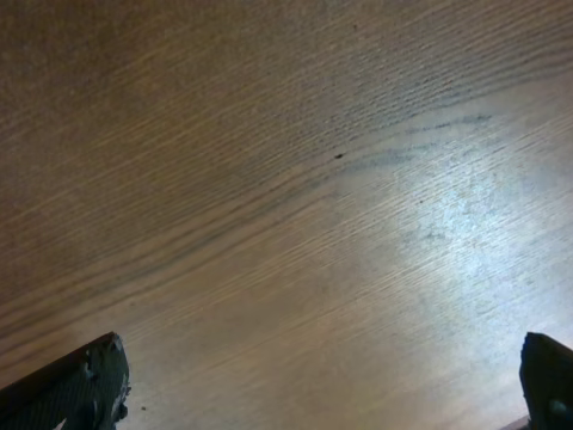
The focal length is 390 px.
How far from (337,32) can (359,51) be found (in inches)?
0.57

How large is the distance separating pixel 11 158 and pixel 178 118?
0.077m

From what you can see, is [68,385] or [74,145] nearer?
[68,385]

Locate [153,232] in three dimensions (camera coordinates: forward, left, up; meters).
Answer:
(0.211, 0.070, -0.009)

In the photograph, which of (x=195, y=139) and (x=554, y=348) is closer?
(x=554, y=348)

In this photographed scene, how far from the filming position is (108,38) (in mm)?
170

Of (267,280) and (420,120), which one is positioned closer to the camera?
(420,120)

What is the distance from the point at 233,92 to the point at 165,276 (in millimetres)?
109

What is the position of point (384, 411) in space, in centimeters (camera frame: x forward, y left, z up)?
(30.8, -8.0, -15.9)

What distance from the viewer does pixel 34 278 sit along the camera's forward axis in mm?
213

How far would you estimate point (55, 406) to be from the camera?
0.073 metres

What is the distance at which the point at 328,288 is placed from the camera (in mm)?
245

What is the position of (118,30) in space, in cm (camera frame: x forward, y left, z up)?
(16.9, 7.1, 7.9)

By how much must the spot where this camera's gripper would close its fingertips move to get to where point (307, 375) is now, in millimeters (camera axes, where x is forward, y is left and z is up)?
(182, -9, -80)

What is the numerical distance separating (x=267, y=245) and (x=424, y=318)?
13.1 centimetres

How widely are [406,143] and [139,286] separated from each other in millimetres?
170

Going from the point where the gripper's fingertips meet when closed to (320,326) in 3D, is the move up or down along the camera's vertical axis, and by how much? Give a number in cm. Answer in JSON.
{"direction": "down", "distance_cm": 4.0}

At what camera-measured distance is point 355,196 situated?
220 mm

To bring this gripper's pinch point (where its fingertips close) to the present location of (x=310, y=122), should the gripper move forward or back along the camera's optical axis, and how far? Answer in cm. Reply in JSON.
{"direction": "forward", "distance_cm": 10.3}

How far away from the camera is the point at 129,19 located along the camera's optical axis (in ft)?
0.551

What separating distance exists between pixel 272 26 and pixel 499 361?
0.996 feet

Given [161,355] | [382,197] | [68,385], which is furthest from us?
[161,355]

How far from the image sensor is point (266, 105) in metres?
0.191

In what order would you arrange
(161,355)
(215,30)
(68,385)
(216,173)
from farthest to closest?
(161,355) → (216,173) → (215,30) → (68,385)

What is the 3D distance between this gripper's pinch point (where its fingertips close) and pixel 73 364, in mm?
51

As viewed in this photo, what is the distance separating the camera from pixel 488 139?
21.7 cm

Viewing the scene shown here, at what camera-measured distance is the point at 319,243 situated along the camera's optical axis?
0.754 feet
